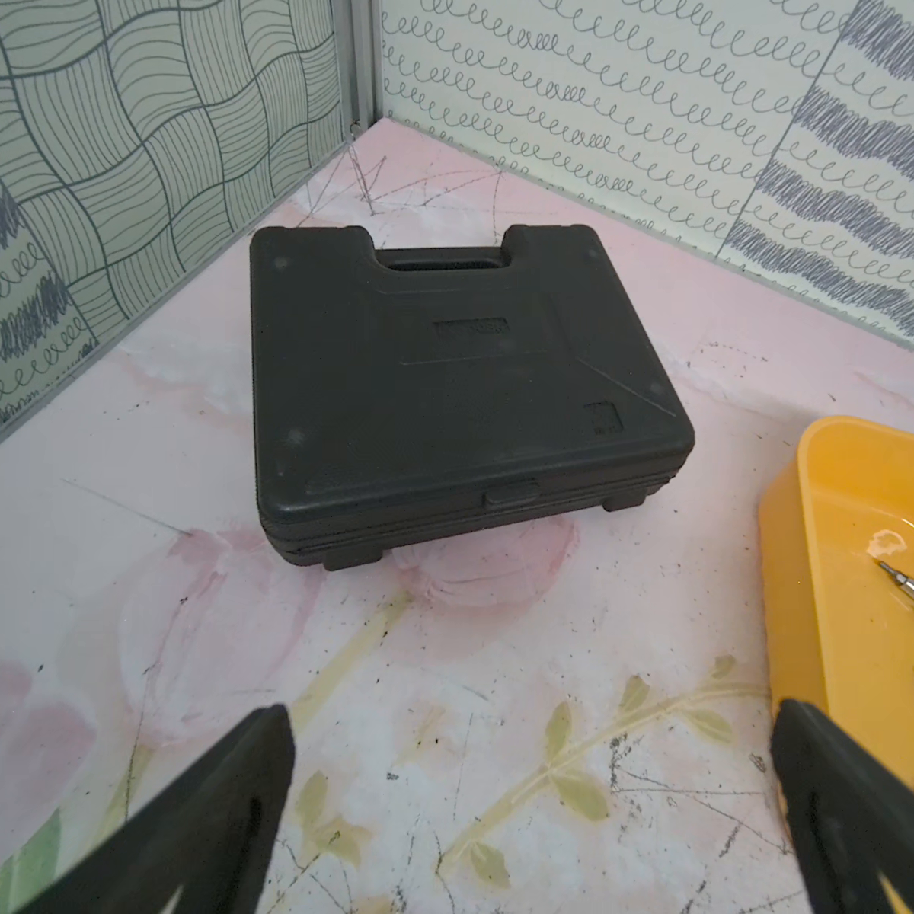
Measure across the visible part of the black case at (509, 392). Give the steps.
Physical size: about 22.2 cm
Edges: (254, 399), (672, 388)
Apparent size = sqrt((672 - 254)^2 + (399 - 388)^2) = 418 px
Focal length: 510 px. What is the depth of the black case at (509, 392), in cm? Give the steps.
Distance = focal length * physical size / apparent size = 510 * 22.2 / 418 = 27.1 cm
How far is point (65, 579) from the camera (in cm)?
24.6
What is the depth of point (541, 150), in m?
0.512
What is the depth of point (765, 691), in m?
0.287
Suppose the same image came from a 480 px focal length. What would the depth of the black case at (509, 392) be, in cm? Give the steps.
Distance = focal length * physical size / apparent size = 480 * 22.2 / 418 = 25.5 cm
